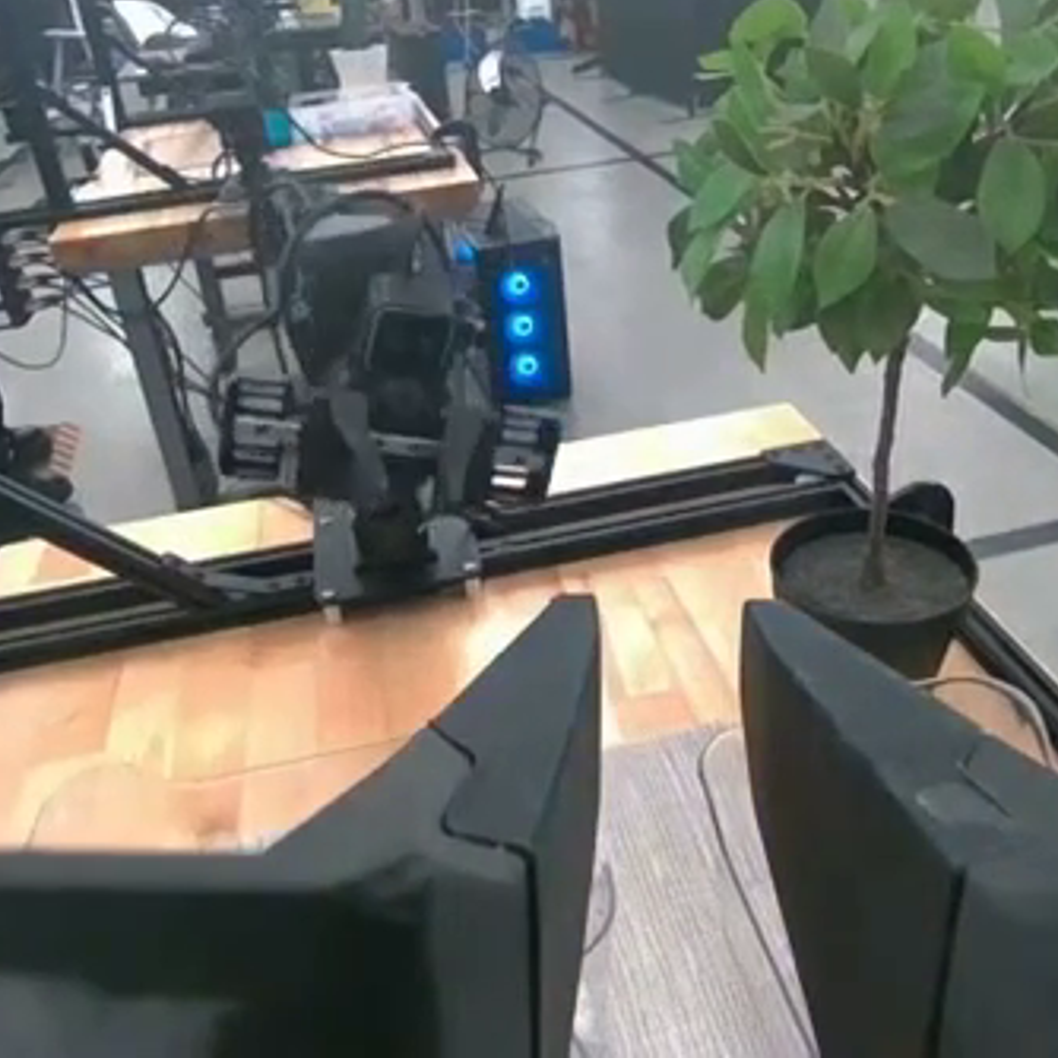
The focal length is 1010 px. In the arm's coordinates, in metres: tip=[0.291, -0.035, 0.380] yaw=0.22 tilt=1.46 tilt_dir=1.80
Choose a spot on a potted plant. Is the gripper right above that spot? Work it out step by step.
Potted plant: at (948, 172)
Going straight down, the gripper lands: below the picture
Gap right in the picture ≈ 0.145 m
Gap up in the picture ≈ 0.323 m
Picture right, in the arm's axes = (cos(yaw), sin(yaw)) = (cos(0.22), sin(0.22)) = (0.976, 0.218)
Picture up, in the arm's axes = (-sin(yaw), cos(yaw)) = (-0.218, 0.976)
Move = gap right * picture right + gap up * picture up = 0.145 * (0.976, 0.218) + 0.323 * (-0.218, 0.976) = (0.071, 0.347) m
Goal = tip + move = (0.291, -0.035) + (0.071, 0.347) = (0.362, 0.312) m
Distance to move = sqrt(0.071^2 + 0.347^2) = 0.354 m
Lined up (within 0.02 m)? 0.354 >= 0.02, so no
